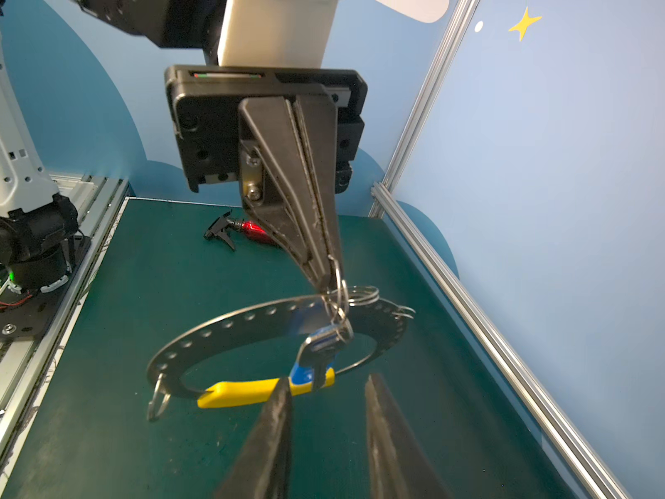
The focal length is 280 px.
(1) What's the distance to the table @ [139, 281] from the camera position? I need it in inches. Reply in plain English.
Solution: The estimated depth of the table @ [139, 281] from the camera is 19.3 in.
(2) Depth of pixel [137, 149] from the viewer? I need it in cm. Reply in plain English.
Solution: From the viewpoint of this photo, pixel [137, 149] is 64.1 cm away.
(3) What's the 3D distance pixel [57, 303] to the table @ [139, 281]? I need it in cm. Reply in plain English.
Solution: Between pixel [57, 303] and the table @ [139, 281], the distance is 10.8 cm.
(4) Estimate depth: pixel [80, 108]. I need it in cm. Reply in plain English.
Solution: The depth of pixel [80, 108] is 56.3 cm.
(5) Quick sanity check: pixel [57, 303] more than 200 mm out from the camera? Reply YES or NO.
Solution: YES
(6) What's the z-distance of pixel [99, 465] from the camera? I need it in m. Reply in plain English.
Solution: Seen from the camera, pixel [99, 465] lies at a depth of 0.318 m.
